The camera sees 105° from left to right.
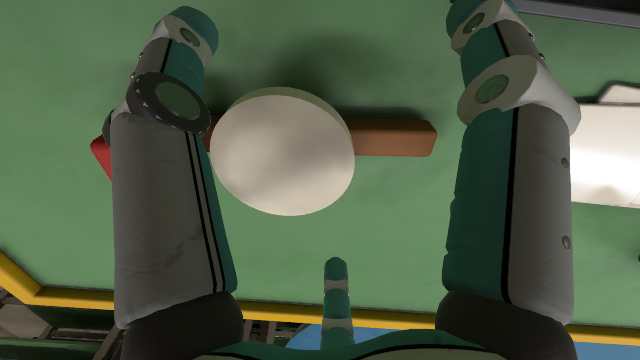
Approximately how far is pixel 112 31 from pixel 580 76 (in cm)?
30.6

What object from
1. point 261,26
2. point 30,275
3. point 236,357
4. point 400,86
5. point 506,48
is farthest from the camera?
point 30,275

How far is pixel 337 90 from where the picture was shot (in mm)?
175

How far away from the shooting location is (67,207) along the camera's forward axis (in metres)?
0.254

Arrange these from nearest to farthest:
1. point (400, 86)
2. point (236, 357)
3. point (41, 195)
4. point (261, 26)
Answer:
point (236, 357), point (261, 26), point (400, 86), point (41, 195)

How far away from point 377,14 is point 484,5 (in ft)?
0.283

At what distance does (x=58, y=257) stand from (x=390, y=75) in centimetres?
43.7

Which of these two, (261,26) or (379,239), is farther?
(379,239)

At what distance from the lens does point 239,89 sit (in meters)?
0.176

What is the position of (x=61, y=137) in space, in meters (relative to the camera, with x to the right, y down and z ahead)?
(-0.213, -0.035, 0.203)

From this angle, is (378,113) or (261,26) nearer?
(261,26)

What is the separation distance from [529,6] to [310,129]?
0.335ft

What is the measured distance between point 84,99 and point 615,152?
0.399m

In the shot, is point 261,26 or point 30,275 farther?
point 30,275

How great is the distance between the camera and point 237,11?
14.7 centimetres

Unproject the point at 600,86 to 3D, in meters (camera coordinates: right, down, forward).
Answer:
(0.192, -0.064, 0.169)

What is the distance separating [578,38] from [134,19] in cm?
27.3

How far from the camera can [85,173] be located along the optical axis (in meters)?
0.226

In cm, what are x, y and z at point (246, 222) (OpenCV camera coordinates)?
(-7.8, 4.5, 26.3)

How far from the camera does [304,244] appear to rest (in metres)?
0.284

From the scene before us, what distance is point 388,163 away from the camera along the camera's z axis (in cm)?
21.2

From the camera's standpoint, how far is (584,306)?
0.360m

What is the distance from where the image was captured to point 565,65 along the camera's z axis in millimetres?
162
